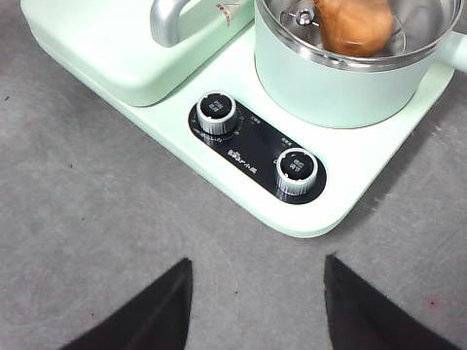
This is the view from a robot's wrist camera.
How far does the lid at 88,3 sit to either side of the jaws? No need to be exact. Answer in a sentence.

The arm's lateral step to align the jaws with the lid at 88,3 is 151 millimetres left.

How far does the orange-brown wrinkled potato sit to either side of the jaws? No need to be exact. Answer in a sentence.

The arm's lateral step to align the jaws with the orange-brown wrinkled potato is 75 millimetres right.

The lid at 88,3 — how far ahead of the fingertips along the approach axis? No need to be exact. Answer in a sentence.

The forward distance from the fingertips along the approach axis to the lid at 88,3 is 318 millimetres.

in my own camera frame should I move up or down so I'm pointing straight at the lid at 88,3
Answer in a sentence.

Going by the hand-eye camera, the hand must shift toward the lid at 88,3 up.

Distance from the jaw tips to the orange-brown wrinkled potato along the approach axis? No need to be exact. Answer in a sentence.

The remaining forward travel before the fingers are even with the orange-brown wrinkled potato is 249 millimetres.

